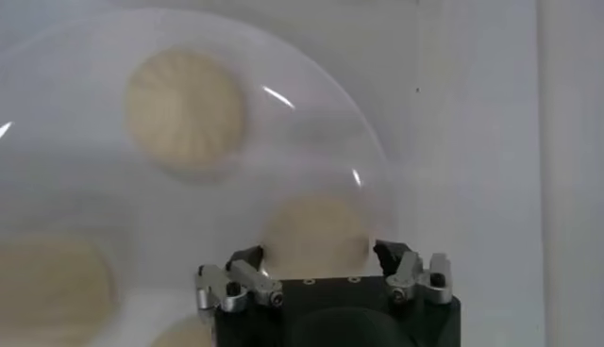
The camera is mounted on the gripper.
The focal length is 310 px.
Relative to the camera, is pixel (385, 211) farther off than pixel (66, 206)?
Yep.
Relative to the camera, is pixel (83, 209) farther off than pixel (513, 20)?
Nope.
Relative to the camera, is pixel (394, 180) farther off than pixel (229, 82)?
Yep.
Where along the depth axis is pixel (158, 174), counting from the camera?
224 mm.
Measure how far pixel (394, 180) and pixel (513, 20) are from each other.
237 mm.
